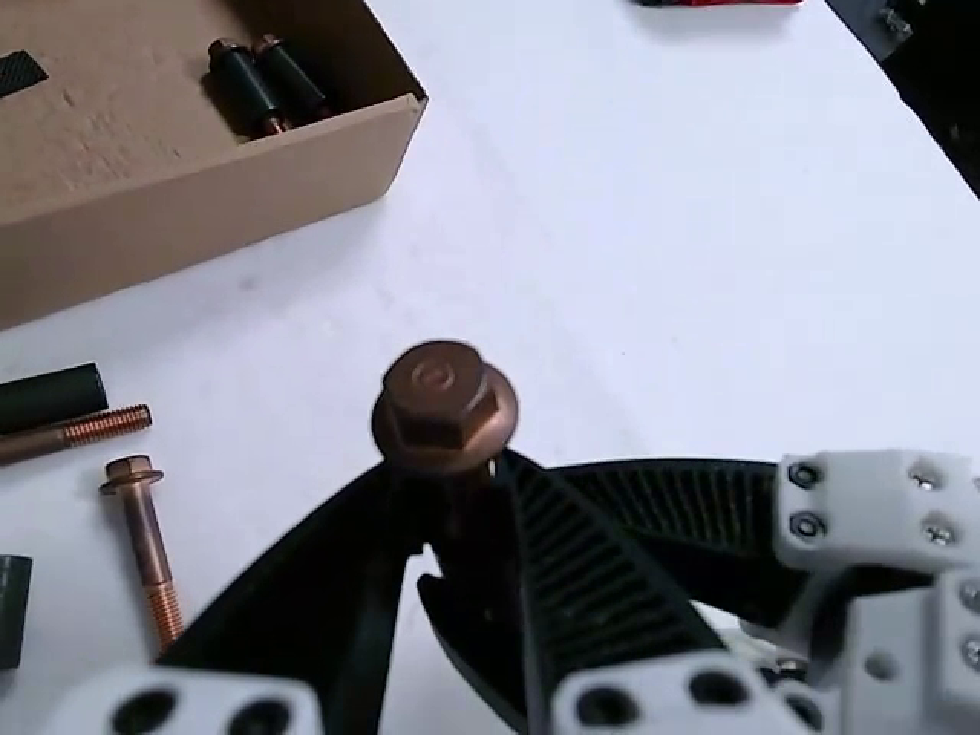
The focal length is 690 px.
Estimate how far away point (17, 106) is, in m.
0.288
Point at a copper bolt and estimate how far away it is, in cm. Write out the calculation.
Pixel: (444, 403)
Opposite edges: (374, 408), (518, 408)
Span in the image = 518 − 374 = 144 px
True span ≈ 2.3 cm
Depth = focal length × true span ÷ span in the image = 690 × 2.3 ÷ 144 = 11.0 cm
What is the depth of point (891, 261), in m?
0.466
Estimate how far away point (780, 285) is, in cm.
41.7
